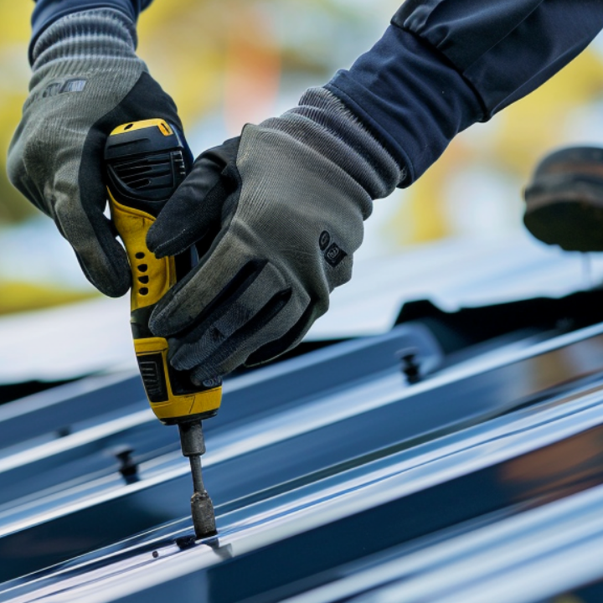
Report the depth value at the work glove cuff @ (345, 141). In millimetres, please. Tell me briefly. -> Roughly 950 millimeters.
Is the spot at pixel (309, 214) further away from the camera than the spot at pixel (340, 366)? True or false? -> False.
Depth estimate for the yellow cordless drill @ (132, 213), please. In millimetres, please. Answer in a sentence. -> I'd estimate 1012 millimeters.
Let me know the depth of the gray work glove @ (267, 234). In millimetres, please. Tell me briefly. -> Around 938 millimeters.
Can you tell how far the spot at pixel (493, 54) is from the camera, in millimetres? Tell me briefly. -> Somewhere near 949 millimeters.
